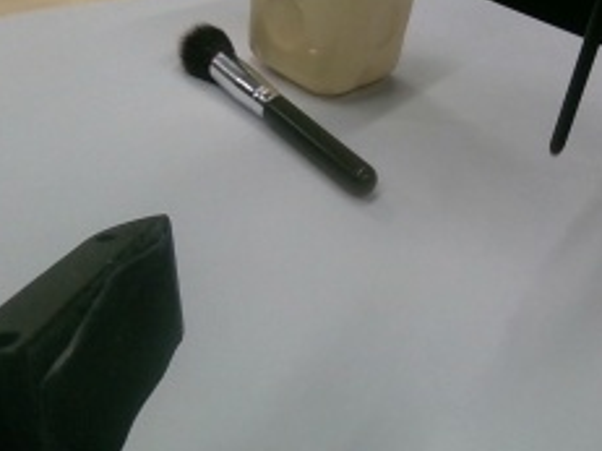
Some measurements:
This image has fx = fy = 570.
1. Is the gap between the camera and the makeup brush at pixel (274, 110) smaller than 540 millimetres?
Yep.
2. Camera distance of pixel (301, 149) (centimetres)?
29.9 centimetres.
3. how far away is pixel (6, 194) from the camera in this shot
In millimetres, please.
256 millimetres.
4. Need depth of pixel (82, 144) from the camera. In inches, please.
11.3 inches.
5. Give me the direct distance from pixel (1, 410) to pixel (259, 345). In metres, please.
0.149 metres.
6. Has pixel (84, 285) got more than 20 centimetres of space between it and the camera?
Nope.
